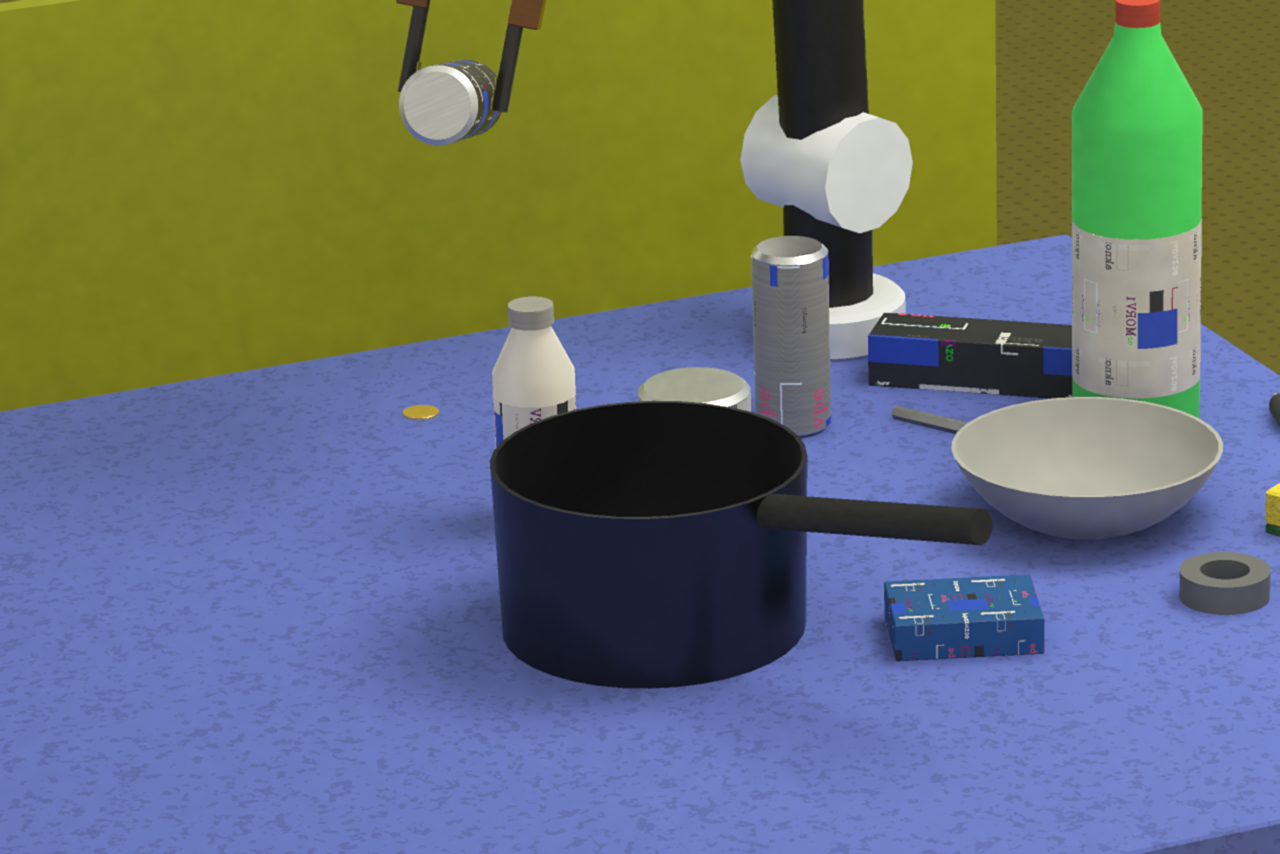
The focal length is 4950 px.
**Depth reading at the coin at pixel (420,412) in centimeters? Round it. Spell it out.**
Three hundred fifty-one centimetres

**Please tell me the depth of the box at pixel (963,617) as seen from the camera. I need it in centimeters. Round it. Spell it out.**
Three hundred nine centimetres

**From where this photo was taken, how far away is the bottle at pixel (1137,221) in centimeters? Round it. Spell it out.**
Three hundred thirty-four centimetres

**Assess if point (745,715) is at a larger distance from the camera than point (999,230). Return a boolean.**
False

